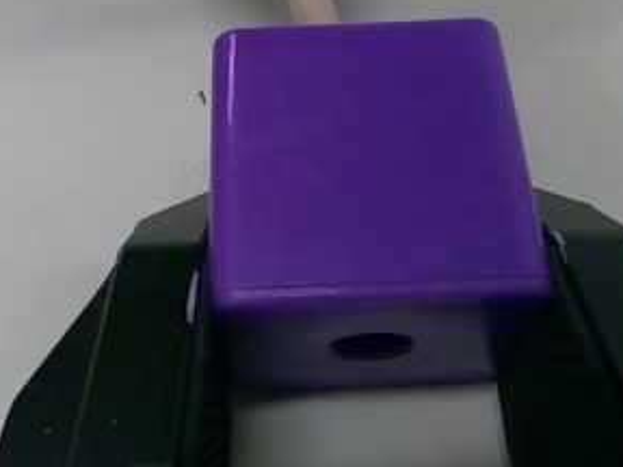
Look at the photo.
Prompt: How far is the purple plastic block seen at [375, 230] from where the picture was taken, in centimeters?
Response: 7.1 centimeters

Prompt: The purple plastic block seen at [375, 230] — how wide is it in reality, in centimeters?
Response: 2.8 centimeters

